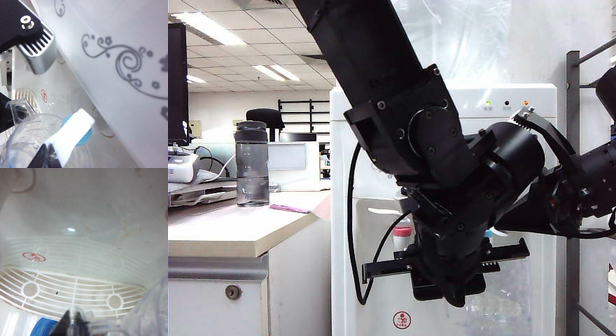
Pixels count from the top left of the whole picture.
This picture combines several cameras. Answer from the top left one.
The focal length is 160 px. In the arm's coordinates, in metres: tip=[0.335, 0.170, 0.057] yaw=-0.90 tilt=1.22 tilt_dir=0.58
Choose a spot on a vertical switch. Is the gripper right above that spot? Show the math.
Vertical switch: pixel (69, 134)
Where the gripper would land: (45, 145)
Offset right in the image ≈ 0.014 m
Offset up in the image ≈ 0.008 m
Image right, in the arm's axes = (cos(yaw), sin(yaw)) = (cos(-0.90), sin(-0.90)) = (0.622, -0.783)
Image up, in the arm's axes = (-sin(yaw), cos(yaw)) = (0.783, 0.622)
Move = offset right × image right + offset up × image up = 0.014 × (0.622, -0.783) + 0.008 × (0.783, 0.622) = (0.015, -0.006) m
Target = tip + move = (0.335, 0.170) + (0.015, -0.006) = (0.350, 0.164) m
Length of the move = √(0.015² + (-0.006)²) = 0.016 m
Lined up (within 0.02 m)? 0.016 < 0.02, so yes
